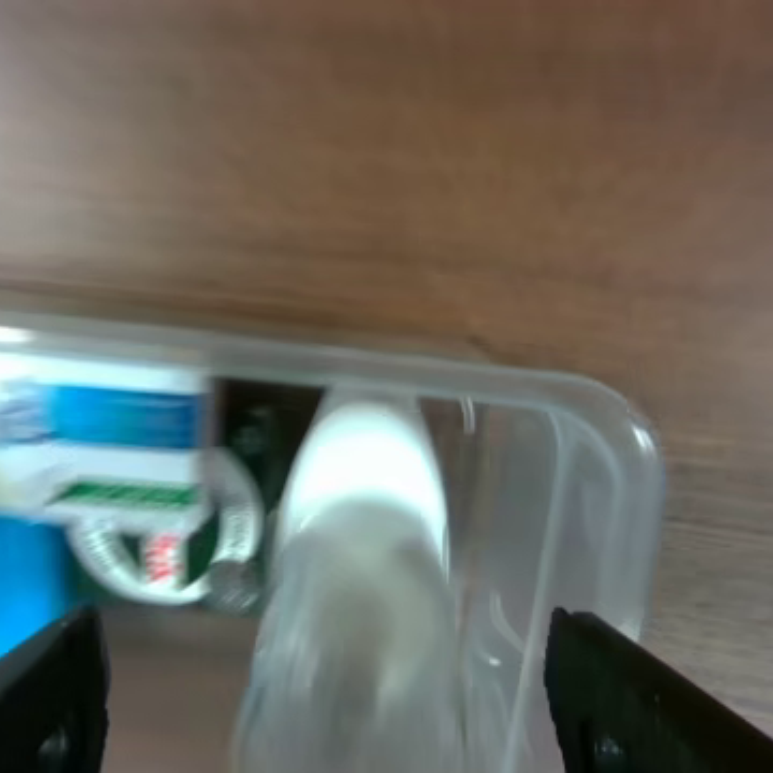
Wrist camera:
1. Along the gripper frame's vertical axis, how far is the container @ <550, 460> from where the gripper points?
Down 4.5 cm.
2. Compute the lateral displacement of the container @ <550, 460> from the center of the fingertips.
Right 6.5 cm.
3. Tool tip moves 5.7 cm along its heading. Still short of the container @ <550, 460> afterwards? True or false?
True.
